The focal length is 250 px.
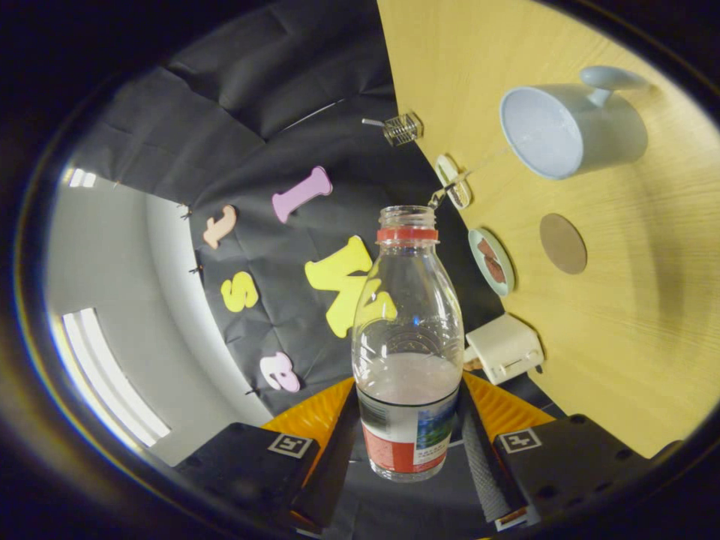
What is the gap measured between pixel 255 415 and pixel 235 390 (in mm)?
263

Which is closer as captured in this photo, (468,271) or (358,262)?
(468,271)

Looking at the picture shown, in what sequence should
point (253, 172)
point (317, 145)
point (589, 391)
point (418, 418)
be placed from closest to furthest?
point (418, 418) → point (589, 391) → point (317, 145) → point (253, 172)

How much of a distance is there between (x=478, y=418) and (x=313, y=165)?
1.079 meters

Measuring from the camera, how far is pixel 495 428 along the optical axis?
0.066 meters

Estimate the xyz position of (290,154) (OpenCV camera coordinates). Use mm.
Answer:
(-343, -604, 987)

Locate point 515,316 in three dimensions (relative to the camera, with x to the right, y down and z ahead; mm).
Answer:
(448, 157, 601)

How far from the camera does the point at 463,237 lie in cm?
74.5

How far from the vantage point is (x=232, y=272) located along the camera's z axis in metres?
1.173

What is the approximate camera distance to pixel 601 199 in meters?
0.159

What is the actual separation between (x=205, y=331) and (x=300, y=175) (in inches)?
53.11

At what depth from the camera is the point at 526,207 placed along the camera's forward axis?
33.7 cm

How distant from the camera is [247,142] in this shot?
0.958 m

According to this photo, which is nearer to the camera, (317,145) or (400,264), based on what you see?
(400,264)

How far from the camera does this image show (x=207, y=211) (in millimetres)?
1221

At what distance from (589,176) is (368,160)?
32.13 inches

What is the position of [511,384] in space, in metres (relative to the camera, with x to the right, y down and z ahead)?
(0.554, 0.504, 0.707)

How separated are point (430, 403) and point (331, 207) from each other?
0.911 m

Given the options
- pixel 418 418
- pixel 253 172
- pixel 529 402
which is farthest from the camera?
pixel 253 172

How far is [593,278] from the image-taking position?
221 millimetres

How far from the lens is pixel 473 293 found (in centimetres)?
73.5

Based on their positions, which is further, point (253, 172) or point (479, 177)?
point (253, 172)

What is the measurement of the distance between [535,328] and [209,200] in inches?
65.07
